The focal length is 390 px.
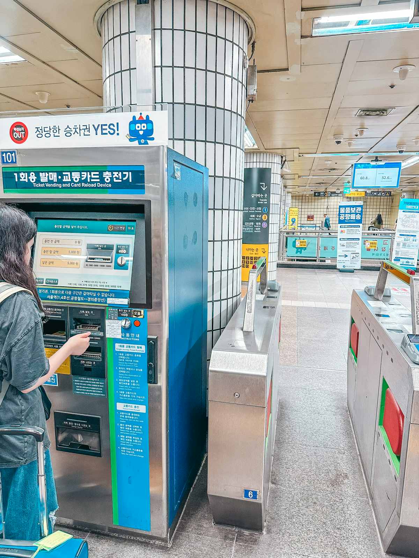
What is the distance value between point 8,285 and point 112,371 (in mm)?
621

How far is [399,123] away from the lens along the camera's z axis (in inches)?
236

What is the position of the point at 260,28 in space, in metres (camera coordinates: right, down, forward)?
(0.37, -1.81, 2.79)

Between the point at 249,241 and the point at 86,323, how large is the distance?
17.7 ft

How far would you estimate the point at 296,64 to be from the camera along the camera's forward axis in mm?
3582

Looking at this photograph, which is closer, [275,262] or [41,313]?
[41,313]

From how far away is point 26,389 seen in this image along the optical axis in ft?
4.09

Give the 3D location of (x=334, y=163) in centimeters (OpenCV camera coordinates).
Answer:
(337, -313, 1043)

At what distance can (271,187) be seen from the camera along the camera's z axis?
332 inches

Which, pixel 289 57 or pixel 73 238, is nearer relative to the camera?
pixel 73 238

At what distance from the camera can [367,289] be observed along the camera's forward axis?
275 centimetres

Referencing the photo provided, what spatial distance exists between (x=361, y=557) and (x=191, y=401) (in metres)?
1.02

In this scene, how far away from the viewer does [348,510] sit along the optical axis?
6.48ft

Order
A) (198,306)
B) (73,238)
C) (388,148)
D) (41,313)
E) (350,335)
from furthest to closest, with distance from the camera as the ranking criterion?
(388,148) > (350,335) > (198,306) > (73,238) > (41,313)

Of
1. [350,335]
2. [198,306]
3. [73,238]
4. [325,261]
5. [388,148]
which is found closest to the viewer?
[73,238]

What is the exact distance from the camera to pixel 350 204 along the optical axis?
9.57m

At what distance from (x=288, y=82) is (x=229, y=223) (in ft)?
8.05

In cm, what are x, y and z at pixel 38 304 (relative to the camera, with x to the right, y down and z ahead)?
(-61, 9, 139)

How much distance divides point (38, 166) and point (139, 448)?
1.29 meters

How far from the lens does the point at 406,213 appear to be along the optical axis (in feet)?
26.9

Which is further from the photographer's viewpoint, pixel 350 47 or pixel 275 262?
pixel 275 262

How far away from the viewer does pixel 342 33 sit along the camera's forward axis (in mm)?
2963

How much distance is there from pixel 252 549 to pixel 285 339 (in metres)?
3.16
